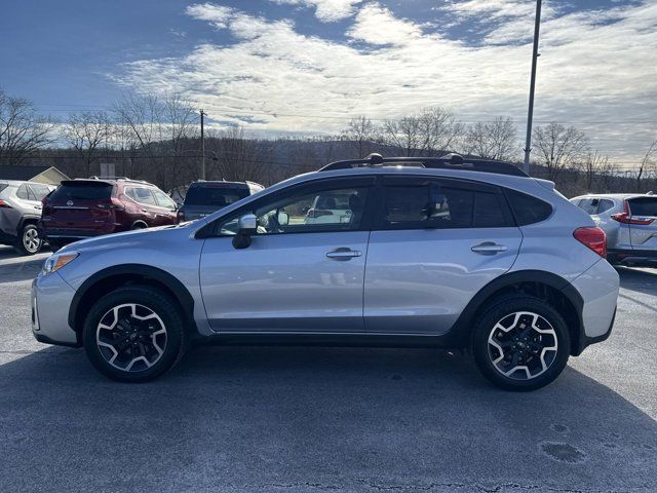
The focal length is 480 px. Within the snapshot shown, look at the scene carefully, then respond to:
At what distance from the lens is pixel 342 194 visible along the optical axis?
4.12 meters

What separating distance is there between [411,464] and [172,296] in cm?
232

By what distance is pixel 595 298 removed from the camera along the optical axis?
3.93m

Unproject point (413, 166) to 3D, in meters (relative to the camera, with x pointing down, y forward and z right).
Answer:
(-0.72, 4.37, 0.77)

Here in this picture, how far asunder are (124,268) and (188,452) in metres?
1.66

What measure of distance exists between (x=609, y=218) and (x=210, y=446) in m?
9.43

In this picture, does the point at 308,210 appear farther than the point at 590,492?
Yes

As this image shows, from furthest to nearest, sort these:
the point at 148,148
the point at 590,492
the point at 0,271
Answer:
the point at 148,148, the point at 0,271, the point at 590,492

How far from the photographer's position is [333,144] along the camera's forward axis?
53.4 meters

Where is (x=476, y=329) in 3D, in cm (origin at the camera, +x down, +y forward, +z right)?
(68, 392, 121)

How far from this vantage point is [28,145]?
198 ft

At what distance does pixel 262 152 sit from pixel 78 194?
46119 millimetres

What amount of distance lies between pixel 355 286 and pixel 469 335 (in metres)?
1.05

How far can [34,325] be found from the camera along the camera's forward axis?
411 cm

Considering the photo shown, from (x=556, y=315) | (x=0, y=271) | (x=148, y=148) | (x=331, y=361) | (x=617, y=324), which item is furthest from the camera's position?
(x=148, y=148)

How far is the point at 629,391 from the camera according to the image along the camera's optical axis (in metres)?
4.03

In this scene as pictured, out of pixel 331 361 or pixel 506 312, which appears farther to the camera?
pixel 331 361

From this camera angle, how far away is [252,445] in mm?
3119

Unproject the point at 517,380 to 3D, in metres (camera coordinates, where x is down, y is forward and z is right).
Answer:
(1.10, 3.95, 1.56)

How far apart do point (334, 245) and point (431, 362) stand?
1701 mm

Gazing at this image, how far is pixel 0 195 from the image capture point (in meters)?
10.9

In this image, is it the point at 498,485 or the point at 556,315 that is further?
the point at 556,315

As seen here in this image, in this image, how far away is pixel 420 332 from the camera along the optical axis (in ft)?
13.1
